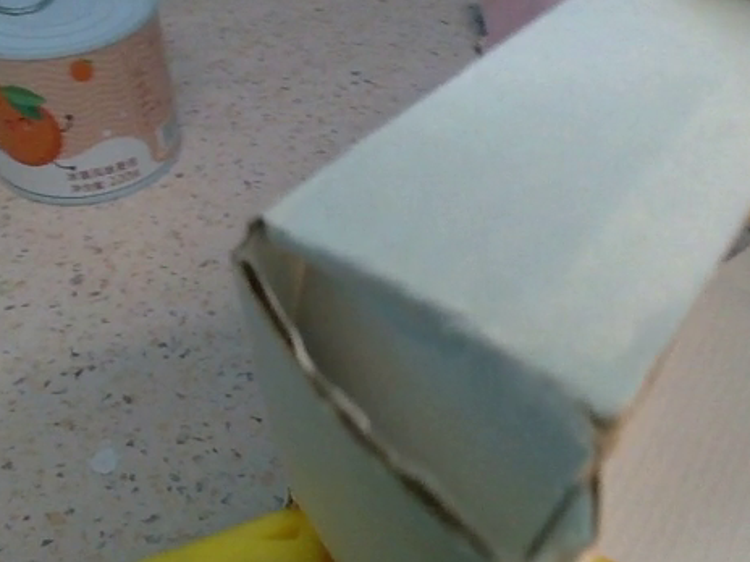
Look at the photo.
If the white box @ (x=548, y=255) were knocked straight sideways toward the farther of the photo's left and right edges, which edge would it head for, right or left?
left
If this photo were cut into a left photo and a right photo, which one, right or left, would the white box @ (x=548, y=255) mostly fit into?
right
